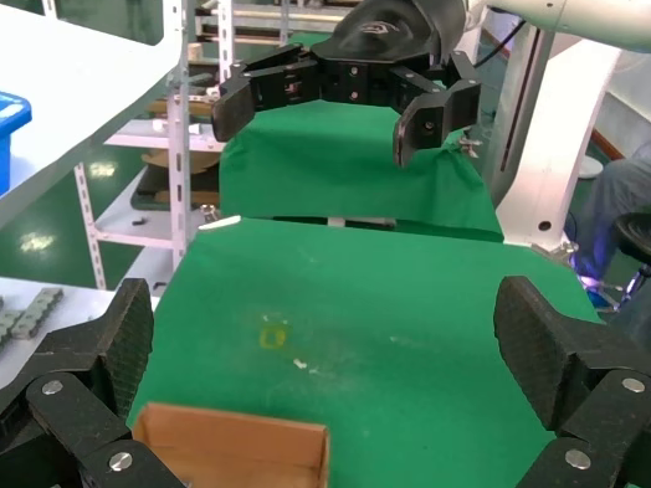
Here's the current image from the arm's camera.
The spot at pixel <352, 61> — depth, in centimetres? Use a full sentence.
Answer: Looking through the camera, the spot at pixel <352, 61> is about 33.1 centimetres away.
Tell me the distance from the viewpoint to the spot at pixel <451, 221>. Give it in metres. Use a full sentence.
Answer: From the viewpoint of this photo, the spot at pixel <451, 221> is 1.381 metres away.
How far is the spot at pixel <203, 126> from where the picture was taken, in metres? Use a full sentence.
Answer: The distance between the lens and the spot at pixel <203, 126> is 1.535 metres.
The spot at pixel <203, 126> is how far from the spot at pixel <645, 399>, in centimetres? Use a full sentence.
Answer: The spot at pixel <203, 126> lies at a distance from the spot at pixel <645, 399> of about 153.3 centimetres.
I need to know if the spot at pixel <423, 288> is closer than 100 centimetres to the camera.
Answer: Yes
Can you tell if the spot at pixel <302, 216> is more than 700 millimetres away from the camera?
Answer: Yes
